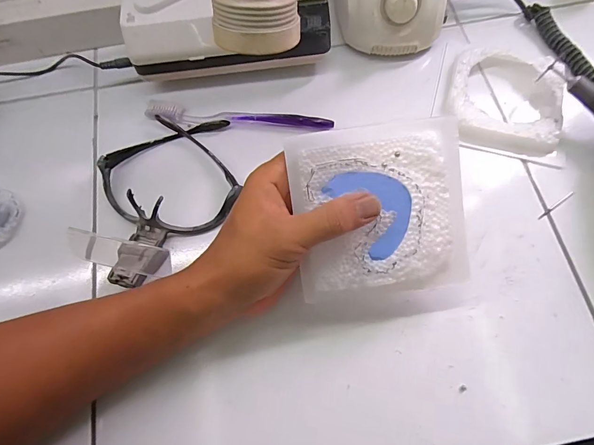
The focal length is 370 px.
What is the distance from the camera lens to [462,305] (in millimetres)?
304

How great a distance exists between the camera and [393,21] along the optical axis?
35.6 centimetres

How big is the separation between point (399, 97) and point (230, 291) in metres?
0.263

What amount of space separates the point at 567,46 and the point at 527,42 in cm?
3.8

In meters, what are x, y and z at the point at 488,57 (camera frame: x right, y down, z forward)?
(0.194, -0.167, 0.374)

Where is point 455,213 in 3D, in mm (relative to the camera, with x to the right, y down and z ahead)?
(117, -7, 274)

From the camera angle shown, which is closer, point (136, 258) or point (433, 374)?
point (433, 374)

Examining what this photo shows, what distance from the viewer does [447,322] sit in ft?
0.986

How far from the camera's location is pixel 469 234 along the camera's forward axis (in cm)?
32.1

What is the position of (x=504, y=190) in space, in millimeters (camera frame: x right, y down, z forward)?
(187, -29, 333)

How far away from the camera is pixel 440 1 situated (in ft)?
1.175

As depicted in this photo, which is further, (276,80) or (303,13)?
(276,80)

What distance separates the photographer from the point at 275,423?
0.924 ft

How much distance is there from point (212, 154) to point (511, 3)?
36.5 centimetres

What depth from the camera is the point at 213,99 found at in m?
0.388

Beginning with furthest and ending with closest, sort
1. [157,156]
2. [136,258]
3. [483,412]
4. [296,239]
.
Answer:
[157,156] → [136,258] → [483,412] → [296,239]

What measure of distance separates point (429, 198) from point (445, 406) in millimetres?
158

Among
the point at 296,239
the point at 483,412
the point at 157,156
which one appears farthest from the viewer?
the point at 157,156

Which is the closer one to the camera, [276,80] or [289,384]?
[289,384]

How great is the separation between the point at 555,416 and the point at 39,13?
58.9 cm

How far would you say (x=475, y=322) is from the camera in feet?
0.981

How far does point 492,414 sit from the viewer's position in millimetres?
276

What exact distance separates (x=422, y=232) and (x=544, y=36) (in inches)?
11.77
